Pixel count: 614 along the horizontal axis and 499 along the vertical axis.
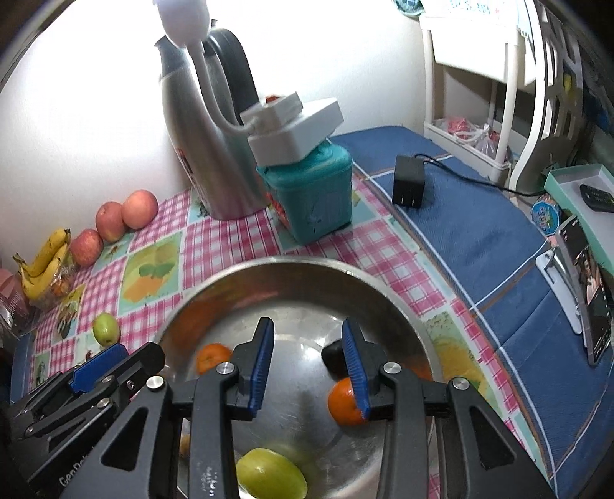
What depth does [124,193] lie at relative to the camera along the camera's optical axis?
353 mm

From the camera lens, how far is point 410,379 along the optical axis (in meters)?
0.068

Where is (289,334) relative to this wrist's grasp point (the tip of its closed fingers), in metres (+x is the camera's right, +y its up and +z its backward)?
(-0.016, -0.024, -0.065)

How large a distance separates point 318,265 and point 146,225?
352mm

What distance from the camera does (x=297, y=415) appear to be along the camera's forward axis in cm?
15.2

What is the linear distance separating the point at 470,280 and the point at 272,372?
0.202m

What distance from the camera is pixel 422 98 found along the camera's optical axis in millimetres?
397

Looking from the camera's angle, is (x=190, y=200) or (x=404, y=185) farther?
(x=190, y=200)

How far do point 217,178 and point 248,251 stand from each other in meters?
0.099

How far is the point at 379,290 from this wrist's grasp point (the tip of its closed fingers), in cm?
6.8

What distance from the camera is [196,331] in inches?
7.72

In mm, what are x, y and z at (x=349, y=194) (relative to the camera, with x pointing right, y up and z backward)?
(44, 71, -229)

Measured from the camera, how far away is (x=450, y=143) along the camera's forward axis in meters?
0.373

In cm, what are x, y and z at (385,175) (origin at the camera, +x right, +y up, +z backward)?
(11.6, 12.8, -31.0)

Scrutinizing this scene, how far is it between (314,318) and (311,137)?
0.515ft

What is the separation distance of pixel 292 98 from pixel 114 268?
368 mm

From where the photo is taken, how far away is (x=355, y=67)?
13.01 inches

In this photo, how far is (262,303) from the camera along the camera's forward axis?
21.1 centimetres

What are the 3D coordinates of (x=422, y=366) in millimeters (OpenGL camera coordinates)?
(78, -68, -133)

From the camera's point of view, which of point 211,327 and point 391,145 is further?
point 391,145

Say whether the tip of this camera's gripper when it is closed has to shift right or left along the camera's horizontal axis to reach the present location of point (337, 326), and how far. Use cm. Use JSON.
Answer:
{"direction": "right", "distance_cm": 2.5}

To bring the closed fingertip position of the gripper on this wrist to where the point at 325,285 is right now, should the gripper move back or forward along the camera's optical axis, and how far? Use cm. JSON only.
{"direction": "forward", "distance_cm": 6.5}

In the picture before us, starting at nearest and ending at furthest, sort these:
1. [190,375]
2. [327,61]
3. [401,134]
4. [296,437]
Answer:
[296,437] → [190,375] → [327,61] → [401,134]

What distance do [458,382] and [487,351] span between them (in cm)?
13.4

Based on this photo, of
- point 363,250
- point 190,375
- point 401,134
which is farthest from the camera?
point 401,134

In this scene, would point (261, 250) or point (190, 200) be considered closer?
point (261, 250)

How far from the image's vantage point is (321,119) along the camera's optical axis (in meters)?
0.192
